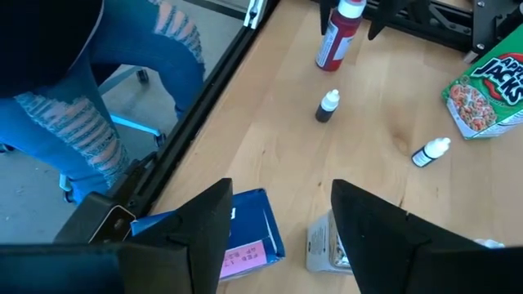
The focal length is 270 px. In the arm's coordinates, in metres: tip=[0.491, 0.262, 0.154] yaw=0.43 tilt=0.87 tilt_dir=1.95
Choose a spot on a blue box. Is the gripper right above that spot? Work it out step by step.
Blue box: at (255, 251)
Going straight down, the gripper lands at: (275, 214)
Gap right in the image ≈ -0.011 m
Gap up in the image ≈ -0.019 m
Image right, in the arm's axes = (cos(yaw), sin(yaw)) = (cos(0.43), sin(0.43)) = (0.909, 0.417)
Image up, in the arm's axes = (-sin(yaw), cos(yaw)) = (-0.417, 0.909)
Move = gap right × image right + gap up × image up = -0.011 × (0.909, 0.417) + (-0.019) × (-0.417, 0.909) = (-0.002, -0.022) m
Target = tip + move = (0.491, 0.262) + (-0.002, -0.022) = (0.489, 0.240) m
Distance to move = √((-0.002)² + (-0.022)²) = 0.022 m
Lined up (within 0.02 m)? 0.022 ≥ 0.02, so no
